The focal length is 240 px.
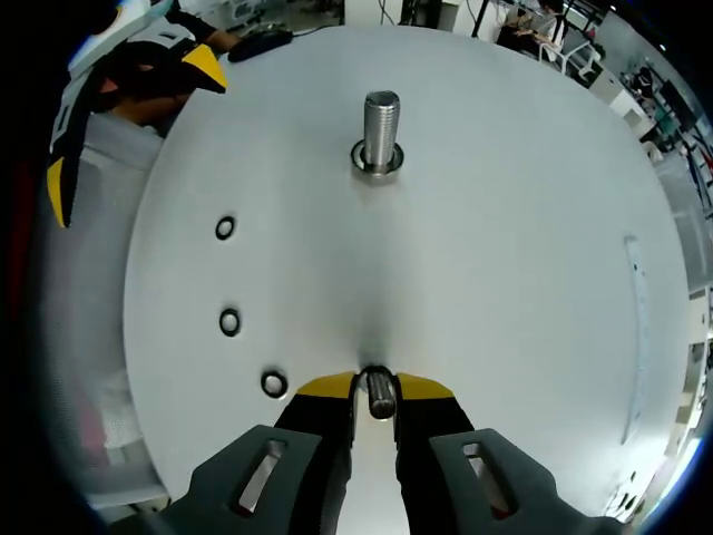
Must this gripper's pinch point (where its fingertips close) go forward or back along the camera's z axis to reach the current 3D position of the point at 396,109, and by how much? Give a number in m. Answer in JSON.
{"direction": "back", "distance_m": 0.027}

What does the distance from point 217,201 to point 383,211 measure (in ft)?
0.430

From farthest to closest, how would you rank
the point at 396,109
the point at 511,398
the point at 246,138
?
the point at 246,138 → the point at 511,398 → the point at 396,109

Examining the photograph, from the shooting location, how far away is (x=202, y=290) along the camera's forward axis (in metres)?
0.141

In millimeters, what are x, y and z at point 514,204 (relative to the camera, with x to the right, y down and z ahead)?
(119, -54, 157)

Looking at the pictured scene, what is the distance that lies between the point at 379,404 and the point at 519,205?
0.580ft

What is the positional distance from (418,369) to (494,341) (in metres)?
0.054

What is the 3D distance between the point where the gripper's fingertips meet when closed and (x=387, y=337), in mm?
27

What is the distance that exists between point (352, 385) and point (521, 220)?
168 millimetres

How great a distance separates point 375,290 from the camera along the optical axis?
0.462 ft

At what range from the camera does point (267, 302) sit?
13.9cm

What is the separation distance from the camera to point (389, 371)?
0.129 metres

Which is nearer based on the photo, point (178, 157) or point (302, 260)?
point (302, 260)

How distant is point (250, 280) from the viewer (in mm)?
142

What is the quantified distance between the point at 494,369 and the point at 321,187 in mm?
171

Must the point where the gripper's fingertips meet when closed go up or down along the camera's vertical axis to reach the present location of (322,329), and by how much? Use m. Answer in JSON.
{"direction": "up", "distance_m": 0.028}

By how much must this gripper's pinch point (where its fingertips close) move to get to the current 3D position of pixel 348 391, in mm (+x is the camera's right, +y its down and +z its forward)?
(-10, -15, -42)

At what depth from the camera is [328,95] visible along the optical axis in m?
0.185

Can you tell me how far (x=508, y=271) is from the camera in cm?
14.4

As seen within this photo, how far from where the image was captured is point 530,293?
141 mm

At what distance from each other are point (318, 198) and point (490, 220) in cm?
12.5

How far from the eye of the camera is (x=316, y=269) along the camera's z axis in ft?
0.472

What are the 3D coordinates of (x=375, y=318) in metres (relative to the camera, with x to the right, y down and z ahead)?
(0.007, 0.027, 0.137)

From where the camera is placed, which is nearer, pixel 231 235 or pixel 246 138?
pixel 231 235

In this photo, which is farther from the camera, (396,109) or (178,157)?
(178,157)

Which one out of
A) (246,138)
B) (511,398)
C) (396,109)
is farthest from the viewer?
(246,138)

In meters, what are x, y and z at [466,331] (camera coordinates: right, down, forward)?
(0.063, 0.037, 0.135)
